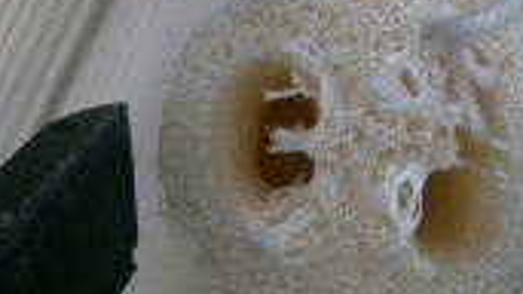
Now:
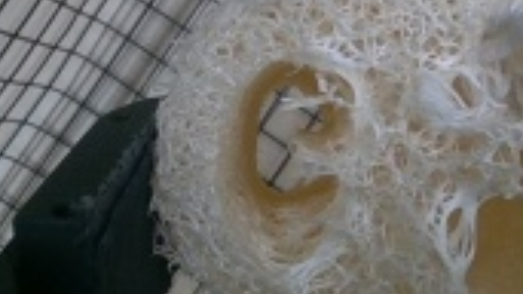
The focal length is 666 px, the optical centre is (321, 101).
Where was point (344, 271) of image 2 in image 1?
moved
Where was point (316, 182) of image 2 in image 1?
moved
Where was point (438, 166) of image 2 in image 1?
moved
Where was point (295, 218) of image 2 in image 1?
moved
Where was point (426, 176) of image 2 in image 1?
moved
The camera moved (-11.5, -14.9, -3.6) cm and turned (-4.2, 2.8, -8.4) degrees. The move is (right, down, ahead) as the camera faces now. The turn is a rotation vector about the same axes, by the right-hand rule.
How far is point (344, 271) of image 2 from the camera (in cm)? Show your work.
In image 1: it moved, so can't triangulate
Depth by eye: about 6.8 cm
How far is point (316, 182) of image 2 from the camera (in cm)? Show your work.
In image 1: it moved, so can't triangulate
Depth by eye: about 7.0 cm
